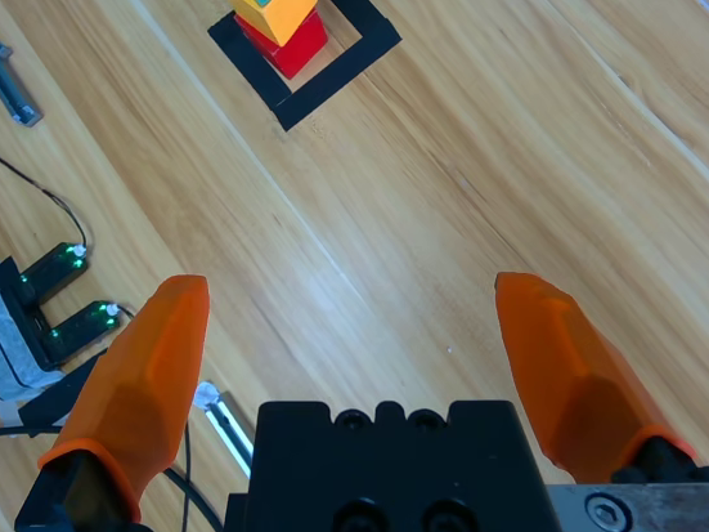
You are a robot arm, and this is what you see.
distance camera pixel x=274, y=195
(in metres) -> 0.353 metres
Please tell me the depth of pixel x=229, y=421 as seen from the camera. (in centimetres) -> 34.0 centimetres
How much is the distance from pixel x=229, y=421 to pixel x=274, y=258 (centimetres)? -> 11.6 centimetres
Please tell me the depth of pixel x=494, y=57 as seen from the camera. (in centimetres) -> 33.8 centimetres
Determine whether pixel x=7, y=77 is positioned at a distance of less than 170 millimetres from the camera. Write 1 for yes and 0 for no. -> 0
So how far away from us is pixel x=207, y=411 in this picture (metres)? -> 0.339 metres
